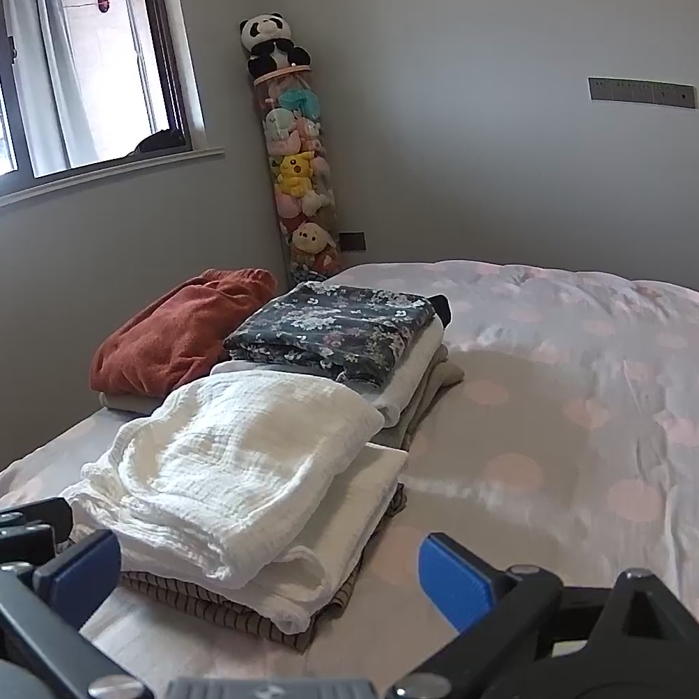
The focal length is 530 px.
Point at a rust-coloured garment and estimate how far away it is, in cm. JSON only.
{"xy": [170, 345], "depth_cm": 77.9}
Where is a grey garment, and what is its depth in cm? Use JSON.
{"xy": [441, 373], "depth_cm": 72.1}
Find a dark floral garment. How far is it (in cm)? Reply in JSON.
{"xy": [356, 332], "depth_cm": 63.7}
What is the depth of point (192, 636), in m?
0.44
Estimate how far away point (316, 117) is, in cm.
203.4
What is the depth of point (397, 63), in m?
1.78
